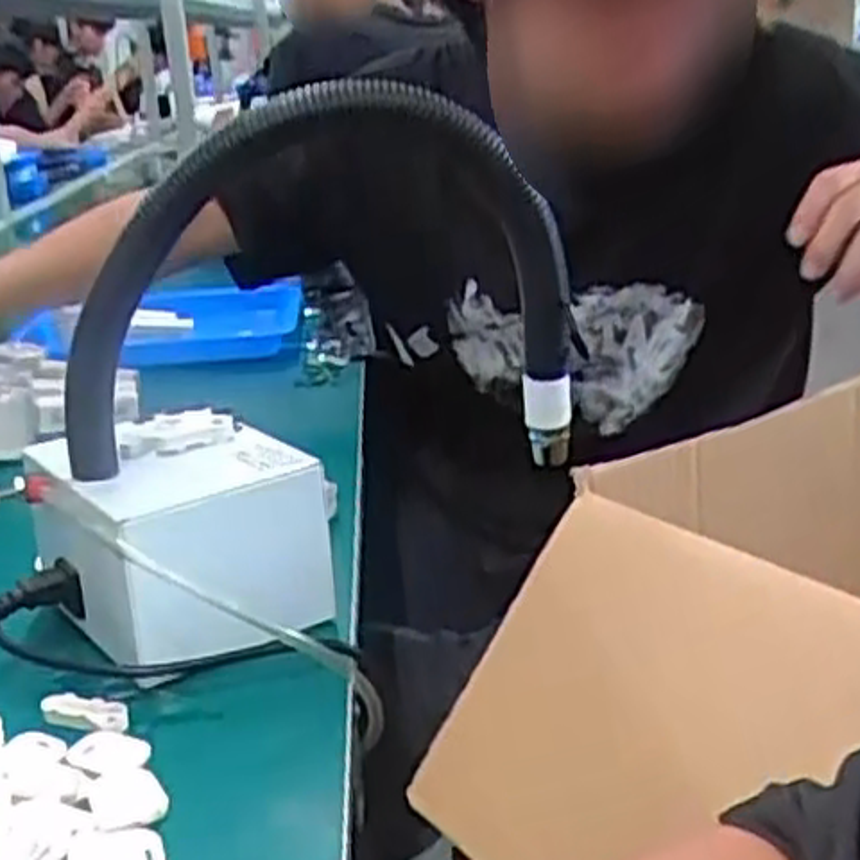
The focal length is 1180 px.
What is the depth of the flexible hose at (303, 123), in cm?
66.4
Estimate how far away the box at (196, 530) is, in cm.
69.9
